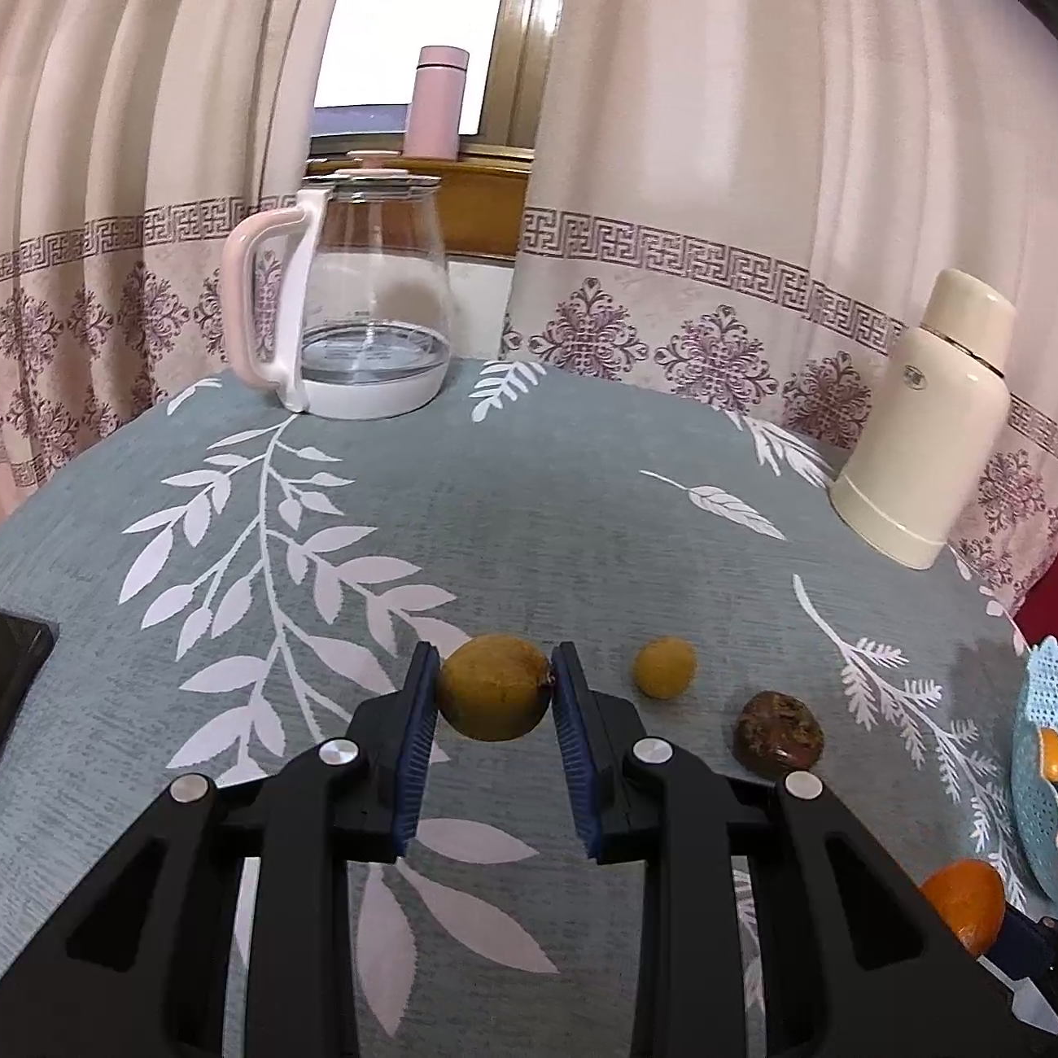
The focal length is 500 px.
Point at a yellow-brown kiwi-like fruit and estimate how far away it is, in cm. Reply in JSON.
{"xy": [494, 688], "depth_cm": 10.7}
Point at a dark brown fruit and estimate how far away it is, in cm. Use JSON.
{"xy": [779, 736], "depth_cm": 15.9}
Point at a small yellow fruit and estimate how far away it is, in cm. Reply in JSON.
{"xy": [666, 662], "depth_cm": 18.9}
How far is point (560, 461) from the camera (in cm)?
34.0
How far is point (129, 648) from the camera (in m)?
0.17
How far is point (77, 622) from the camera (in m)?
0.17
